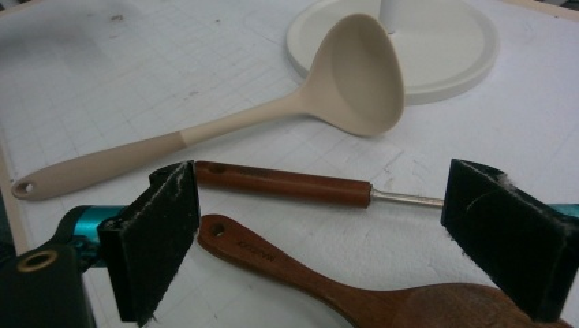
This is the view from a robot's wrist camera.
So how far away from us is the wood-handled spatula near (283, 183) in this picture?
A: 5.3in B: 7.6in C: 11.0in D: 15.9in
B
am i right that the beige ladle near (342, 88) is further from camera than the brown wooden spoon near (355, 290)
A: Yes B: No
A
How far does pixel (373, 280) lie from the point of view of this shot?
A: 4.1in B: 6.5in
B
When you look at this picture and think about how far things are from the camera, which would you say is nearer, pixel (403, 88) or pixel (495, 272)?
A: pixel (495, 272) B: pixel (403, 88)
A
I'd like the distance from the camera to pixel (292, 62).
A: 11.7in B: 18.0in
A
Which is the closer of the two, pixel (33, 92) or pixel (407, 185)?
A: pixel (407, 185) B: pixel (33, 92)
A
